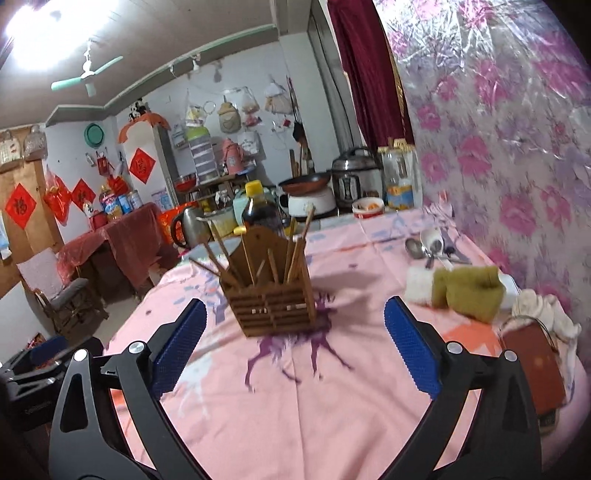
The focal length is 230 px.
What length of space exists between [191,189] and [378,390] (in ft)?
7.71

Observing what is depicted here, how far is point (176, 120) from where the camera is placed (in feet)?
7.36

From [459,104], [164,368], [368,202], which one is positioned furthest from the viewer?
[368,202]

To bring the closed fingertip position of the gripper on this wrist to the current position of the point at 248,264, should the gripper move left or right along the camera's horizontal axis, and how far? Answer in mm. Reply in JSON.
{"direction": "left", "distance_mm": 89}

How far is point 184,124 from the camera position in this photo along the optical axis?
2.26m

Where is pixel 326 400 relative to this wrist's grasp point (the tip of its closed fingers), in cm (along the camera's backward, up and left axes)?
(-12.0, -18.6, -4.1)

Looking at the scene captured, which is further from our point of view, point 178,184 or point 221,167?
point 221,167

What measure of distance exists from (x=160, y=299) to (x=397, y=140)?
3.063 ft

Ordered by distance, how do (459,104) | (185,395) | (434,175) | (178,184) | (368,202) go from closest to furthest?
1. (185,395)
2. (459,104)
3. (434,175)
4. (368,202)
5. (178,184)

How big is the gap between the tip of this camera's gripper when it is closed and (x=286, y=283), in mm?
231

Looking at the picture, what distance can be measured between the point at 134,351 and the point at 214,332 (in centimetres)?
41.2

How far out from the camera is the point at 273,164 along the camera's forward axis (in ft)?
8.18

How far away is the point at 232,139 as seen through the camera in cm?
232.3

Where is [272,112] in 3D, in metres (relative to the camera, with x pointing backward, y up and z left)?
(-2.249, 1.382, 0.258)

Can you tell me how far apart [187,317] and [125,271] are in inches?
75.19

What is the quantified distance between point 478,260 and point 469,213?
0.489 ft

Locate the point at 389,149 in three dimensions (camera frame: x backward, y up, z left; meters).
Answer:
(-0.755, 0.328, -0.352)

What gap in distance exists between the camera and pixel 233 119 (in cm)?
223.8

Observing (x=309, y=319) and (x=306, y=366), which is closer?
(x=306, y=366)

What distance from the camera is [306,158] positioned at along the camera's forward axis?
2.36m

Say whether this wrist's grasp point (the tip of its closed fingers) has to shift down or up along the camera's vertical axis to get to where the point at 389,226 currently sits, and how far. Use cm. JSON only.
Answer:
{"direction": "up", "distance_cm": 7.0}

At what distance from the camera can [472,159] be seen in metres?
0.41

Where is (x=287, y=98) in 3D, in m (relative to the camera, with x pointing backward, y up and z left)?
(-2.169, 1.517, 0.085)

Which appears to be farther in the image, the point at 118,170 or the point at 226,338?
the point at 118,170

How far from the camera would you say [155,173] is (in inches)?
84.89

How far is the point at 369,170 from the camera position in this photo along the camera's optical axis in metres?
0.94

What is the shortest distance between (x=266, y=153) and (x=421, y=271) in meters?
2.38
